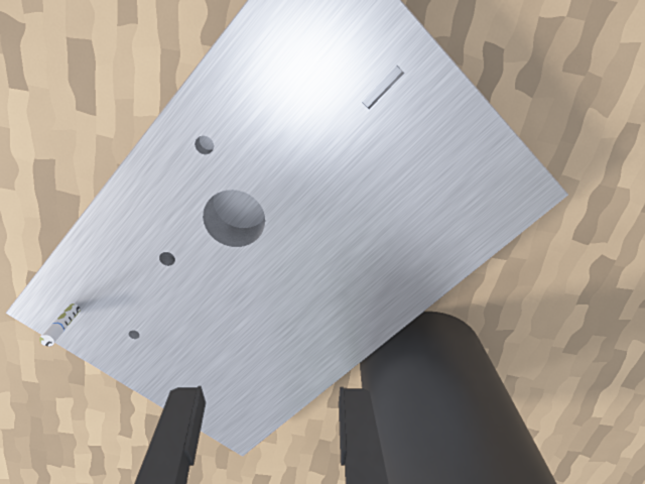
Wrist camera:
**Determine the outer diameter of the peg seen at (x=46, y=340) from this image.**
0.006 metres

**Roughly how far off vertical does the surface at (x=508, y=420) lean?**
1 deg

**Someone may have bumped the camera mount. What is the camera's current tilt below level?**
64 deg

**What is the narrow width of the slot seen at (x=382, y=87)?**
0.004 metres

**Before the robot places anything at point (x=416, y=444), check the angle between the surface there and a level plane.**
89 deg

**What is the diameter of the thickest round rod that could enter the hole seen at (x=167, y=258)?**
0.007 metres

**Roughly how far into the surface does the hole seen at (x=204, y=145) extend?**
0.008 metres

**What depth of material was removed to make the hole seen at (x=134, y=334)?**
0.003 metres

